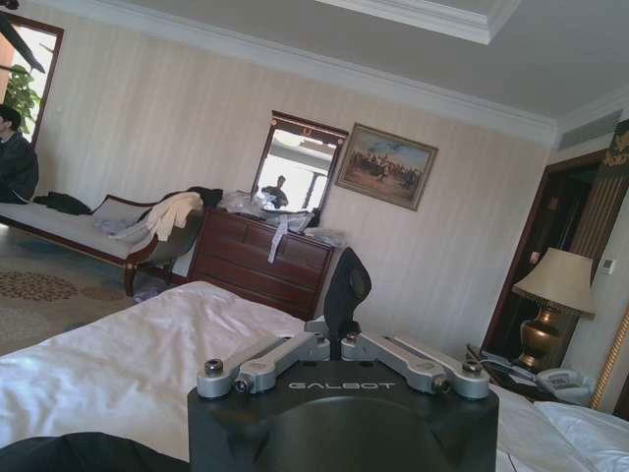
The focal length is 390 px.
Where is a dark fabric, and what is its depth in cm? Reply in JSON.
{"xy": [18, 157], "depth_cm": 327.2}
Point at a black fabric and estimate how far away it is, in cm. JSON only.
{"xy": [60, 202], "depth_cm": 377.6}
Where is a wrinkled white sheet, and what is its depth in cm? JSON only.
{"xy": [116, 376], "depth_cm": 88.3}
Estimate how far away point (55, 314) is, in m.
2.45
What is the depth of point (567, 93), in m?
2.88
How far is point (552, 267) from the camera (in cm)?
220.3
